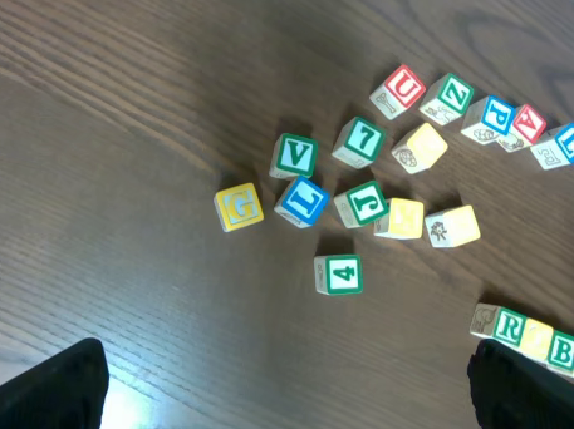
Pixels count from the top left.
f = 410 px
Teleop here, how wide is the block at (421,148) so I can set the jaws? about 4.0 centimetres
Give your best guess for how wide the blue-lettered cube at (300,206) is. about 3.4 centimetres
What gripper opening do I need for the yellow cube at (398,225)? about 3.5 centimetres
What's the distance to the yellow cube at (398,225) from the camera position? about 33.9 centimetres
